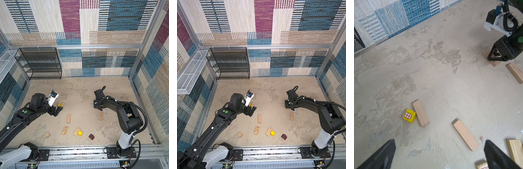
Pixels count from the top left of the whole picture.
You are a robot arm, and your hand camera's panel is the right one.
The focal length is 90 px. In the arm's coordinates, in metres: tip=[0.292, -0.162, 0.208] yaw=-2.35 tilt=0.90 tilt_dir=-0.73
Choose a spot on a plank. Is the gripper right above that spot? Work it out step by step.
Plank: at (421, 112)
Spot straight below the gripper: (443, 131)
Offset right in the image ~ -0.067 m
Offset up in the image ~ 0.046 m
Image right, in the arm's axes = (cos(yaw), sin(yaw)) = (cos(-2.35), sin(-2.35)) = (-0.703, -0.711)
Image up, in the arm's axes = (-sin(yaw), cos(yaw)) = (0.711, -0.703)
Move = offset right * image right + offset up * image up = -0.067 * (-0.703, -0.711) + 0.046 * (0.711, -0.703) = (0.080, 0.015) m
Goal = tip + move = (0.292, -0.162) + (0.080, 0.015) = (0.372, -0.147) m
Distance to move = sqrt(0.080**2 + 0.015**2) = 0.081 m
Lined up (within 0.02 m)? 0.081 >= 0.02, so no
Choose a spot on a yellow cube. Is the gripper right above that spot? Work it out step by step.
Yellow cube: at (409, 115)
Spot straight below the gripper: (443, 131)
Offset right in the image ~ -0.099 m
Offset up in the image ~ 0.039 m
Image right, in the arm's axes = (cos(yaw), sin(yaw)) = (cos(-2.35), sin(-2.35)) = (-0.703, -0.711)
Image up, in the arm's axes = (-sin(yaw), cos(yaw)) = (0.711, -0.703)
Move = offset right * image right + offset up * image up = -0.099 * (-0.703, -0.711) + 0.039 * (0.711, -0.703) = (0.097, 0.043) m
Goal = tip + move = (0.292, -0.162) + (0.097, 0.043) = (0.389, -0.119) m
Distance to move = sqrt(0.097**2 + 0.043**2) = 0.106 m
Lined up (within 0.02 m)? 0.106 >= 0.02, so no
